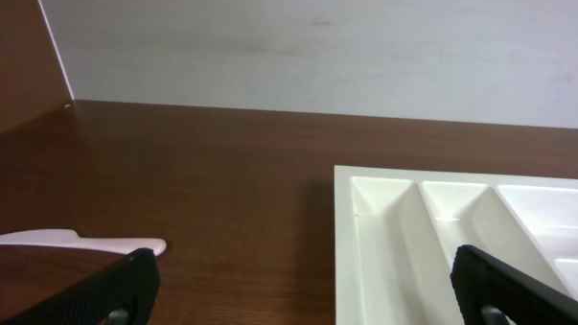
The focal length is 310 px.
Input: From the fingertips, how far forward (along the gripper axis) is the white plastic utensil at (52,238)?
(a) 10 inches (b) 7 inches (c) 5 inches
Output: b
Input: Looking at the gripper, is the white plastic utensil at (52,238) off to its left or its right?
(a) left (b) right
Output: a
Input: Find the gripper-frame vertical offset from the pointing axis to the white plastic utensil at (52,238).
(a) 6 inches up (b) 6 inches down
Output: b
